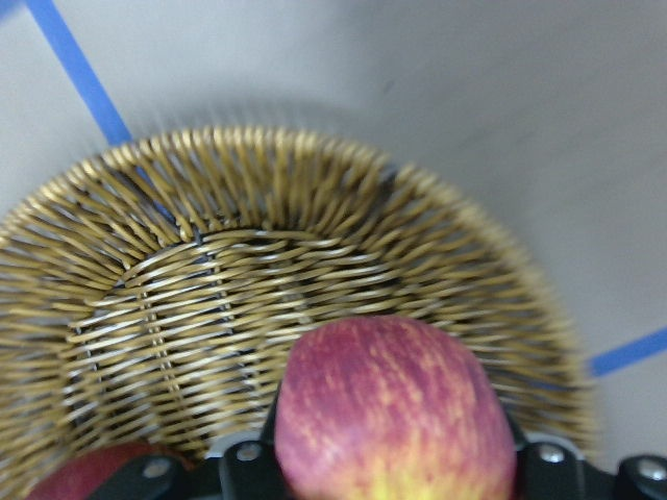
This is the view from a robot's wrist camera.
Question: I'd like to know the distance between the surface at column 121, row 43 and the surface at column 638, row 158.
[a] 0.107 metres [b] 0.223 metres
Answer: [b] 0.223 metres

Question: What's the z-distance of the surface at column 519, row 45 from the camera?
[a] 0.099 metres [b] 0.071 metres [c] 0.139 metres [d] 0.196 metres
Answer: [d] 0.196 metres

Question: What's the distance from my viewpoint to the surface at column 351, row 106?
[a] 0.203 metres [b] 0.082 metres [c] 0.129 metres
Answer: [a] 0.203 metres

